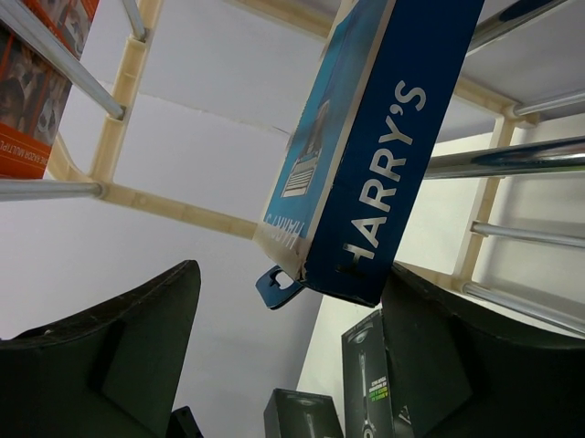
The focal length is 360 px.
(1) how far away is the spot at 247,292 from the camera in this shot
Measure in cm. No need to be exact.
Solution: Around 72 centimeters.
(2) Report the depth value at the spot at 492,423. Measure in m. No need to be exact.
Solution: Roughly 0.07 meters.
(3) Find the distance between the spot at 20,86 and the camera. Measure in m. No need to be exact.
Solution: That's 0.14 meters.
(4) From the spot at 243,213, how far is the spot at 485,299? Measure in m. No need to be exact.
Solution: It comes to 0.48 meters.
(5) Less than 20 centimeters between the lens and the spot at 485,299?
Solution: no
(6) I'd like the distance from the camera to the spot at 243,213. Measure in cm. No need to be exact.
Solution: Maybe 71 centimeters.
